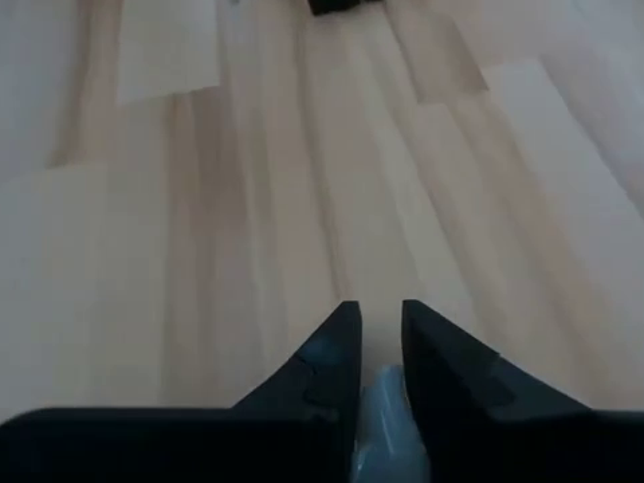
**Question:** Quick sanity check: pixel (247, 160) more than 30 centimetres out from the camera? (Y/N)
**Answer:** N

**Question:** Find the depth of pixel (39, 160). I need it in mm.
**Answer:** Approximately 160 millimetres

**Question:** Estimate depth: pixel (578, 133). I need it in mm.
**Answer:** Approximately 142 millimetres

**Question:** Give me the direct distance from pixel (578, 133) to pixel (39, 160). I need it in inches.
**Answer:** Approximately 7.4 inches

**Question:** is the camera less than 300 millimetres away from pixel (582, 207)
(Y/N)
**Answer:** Y

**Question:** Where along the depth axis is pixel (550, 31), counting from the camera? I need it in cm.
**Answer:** Approximately 16.8 centimetres

